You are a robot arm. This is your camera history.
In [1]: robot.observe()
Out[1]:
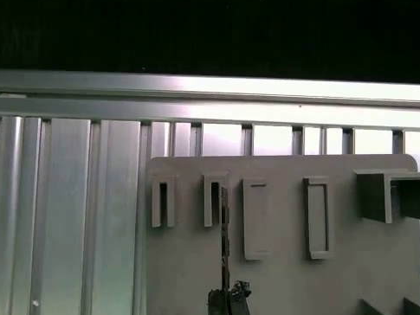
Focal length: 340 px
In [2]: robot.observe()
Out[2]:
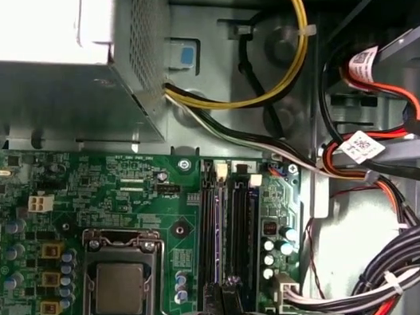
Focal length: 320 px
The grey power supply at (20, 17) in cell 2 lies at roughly 3 in from the camera.
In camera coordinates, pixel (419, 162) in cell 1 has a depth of 11 in.
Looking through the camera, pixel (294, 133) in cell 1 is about 11 in away.
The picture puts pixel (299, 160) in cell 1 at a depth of 10 in.
